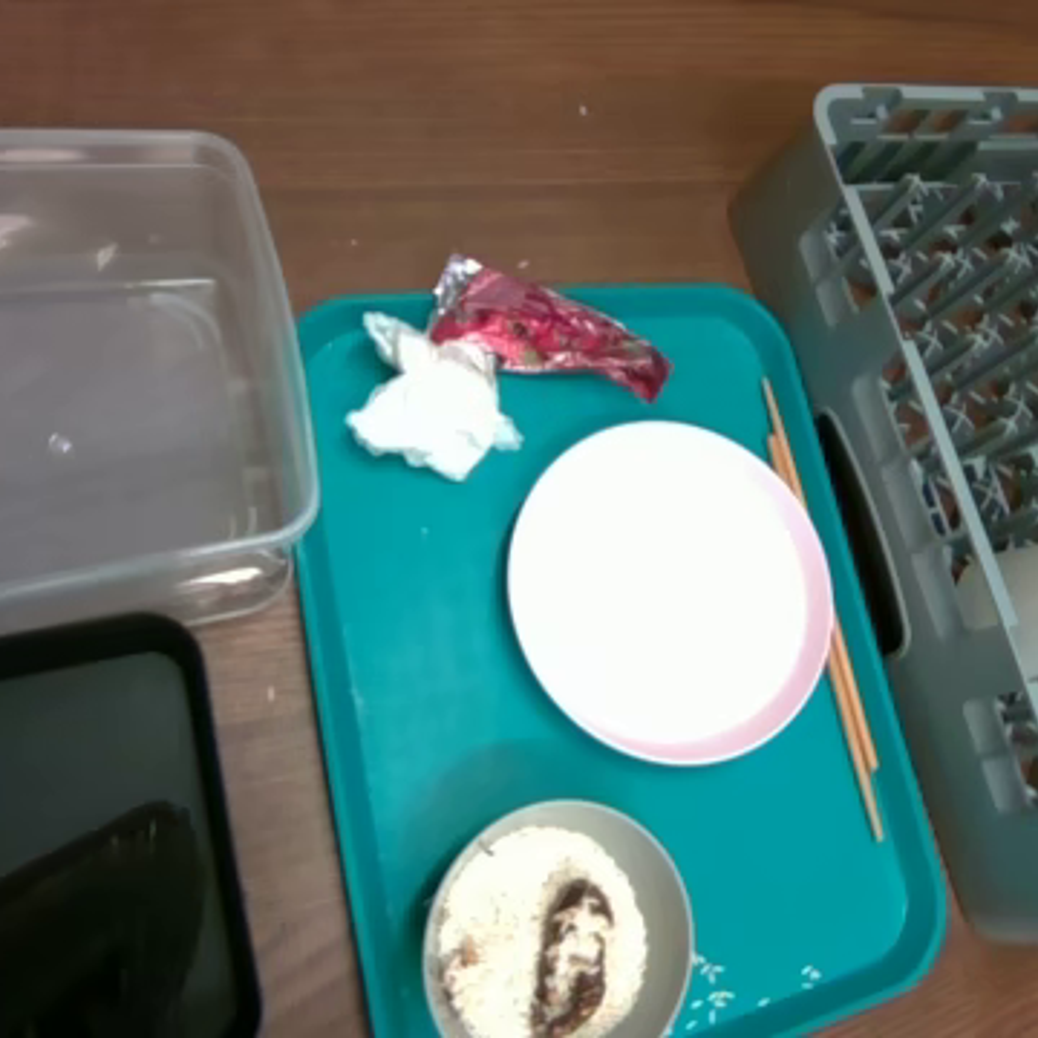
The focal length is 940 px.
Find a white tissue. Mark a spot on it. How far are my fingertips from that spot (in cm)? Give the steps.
Where the fingertips would meet: at (644, 852), depth ~ 9.5 cm
White tissue: at (431, 419), depth ~ 47.1 cm
Ahead = object depth - fingertip depth = 47.1 - 9.5 = 37.6 cm
Right of the fingertips ~ -11.1 cm
Down from the fingertips ~ -8.5 cm
Straight-line distance = sqrt(ahead**2 + right**2 + down**2) = sqrt(37.6**2 + (-11.1)**2 + (-8.5)**2) = 40.1 cm
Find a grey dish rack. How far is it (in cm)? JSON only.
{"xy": [1019, 246], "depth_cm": 67.9}
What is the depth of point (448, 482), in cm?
49.2
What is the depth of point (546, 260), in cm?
55.8
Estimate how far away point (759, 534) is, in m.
0.548
